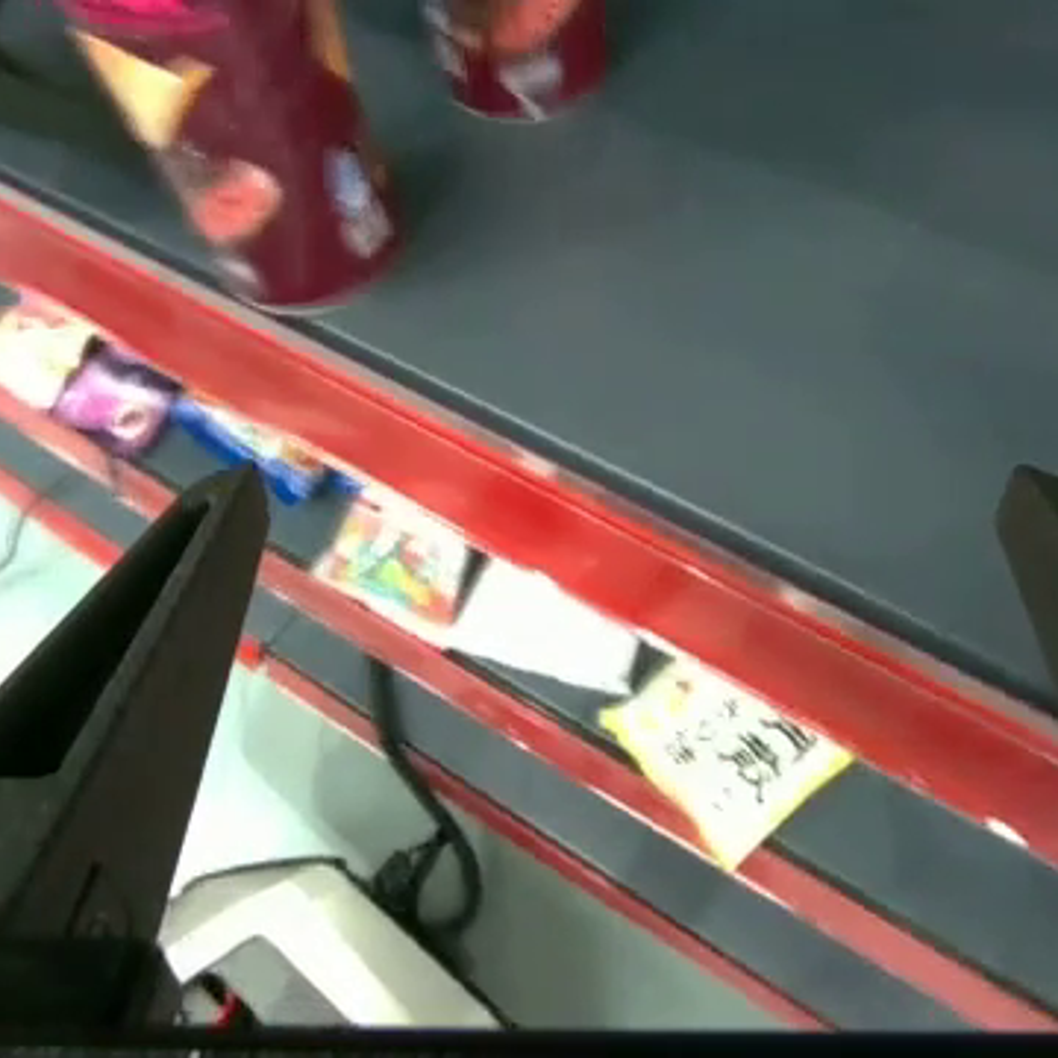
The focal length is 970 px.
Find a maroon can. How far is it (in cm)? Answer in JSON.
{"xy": [515, 45], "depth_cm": 33.0}
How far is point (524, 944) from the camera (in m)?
1.09
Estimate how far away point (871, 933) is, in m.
0.61
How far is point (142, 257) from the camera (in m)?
0.35
